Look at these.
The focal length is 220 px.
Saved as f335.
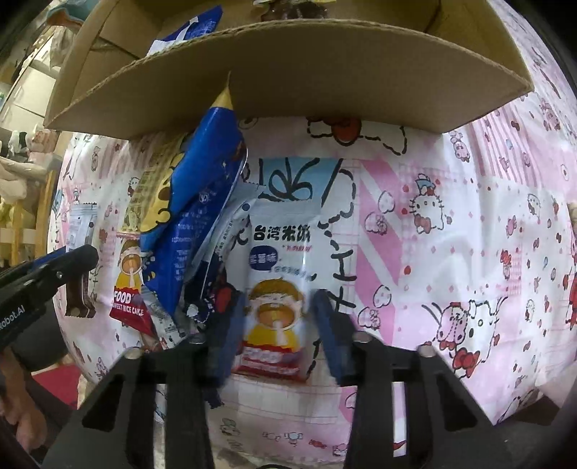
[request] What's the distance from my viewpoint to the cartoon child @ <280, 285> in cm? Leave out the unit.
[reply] 11.3
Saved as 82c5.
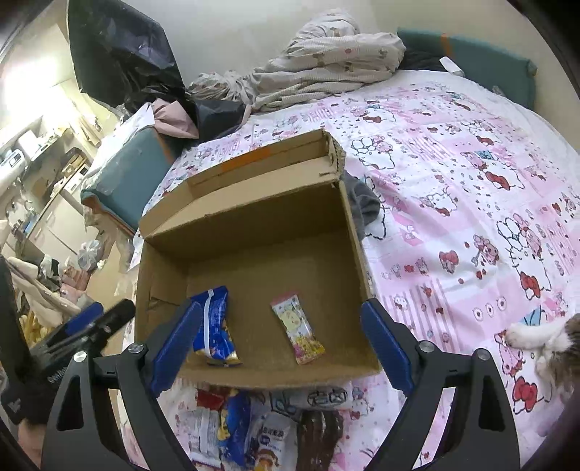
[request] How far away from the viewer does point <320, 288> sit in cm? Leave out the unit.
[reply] 27.6
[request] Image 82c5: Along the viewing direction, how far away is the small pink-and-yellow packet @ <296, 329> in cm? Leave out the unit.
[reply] 25.3
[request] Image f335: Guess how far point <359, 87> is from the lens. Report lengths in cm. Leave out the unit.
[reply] 7.9
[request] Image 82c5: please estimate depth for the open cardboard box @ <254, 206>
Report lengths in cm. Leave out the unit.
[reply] 24.2
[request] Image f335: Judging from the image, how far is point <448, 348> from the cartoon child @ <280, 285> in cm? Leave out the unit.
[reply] 11.5
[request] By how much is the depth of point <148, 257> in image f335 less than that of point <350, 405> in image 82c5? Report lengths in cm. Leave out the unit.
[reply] 10.4
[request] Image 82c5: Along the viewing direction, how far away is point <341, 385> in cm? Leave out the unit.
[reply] 21.2
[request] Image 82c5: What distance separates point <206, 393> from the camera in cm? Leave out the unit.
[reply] 21.9
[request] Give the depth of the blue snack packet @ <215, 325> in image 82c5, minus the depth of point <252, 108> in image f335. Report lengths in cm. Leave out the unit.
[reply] 15.1
